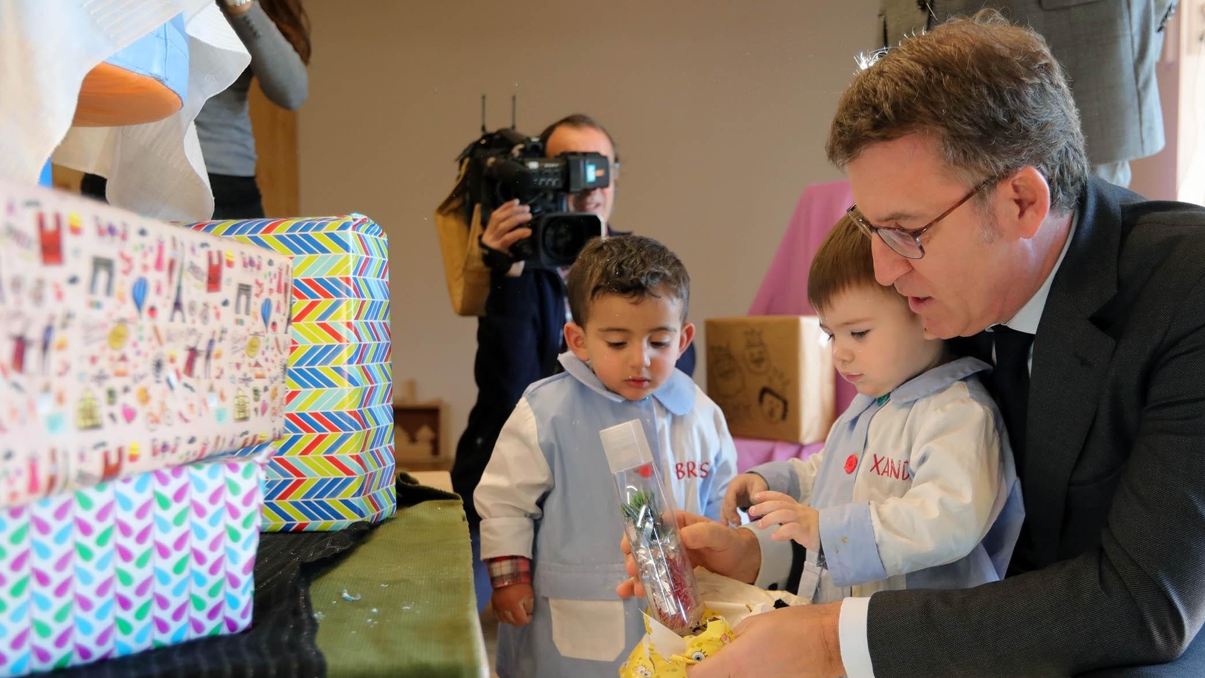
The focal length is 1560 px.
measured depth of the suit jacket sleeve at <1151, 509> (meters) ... 1.143
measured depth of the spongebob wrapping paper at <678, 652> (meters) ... 1.195
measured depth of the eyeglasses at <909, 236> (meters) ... 1.225
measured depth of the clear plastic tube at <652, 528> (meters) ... 1.242
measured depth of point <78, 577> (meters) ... 0.861
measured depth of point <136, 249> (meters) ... 0.847
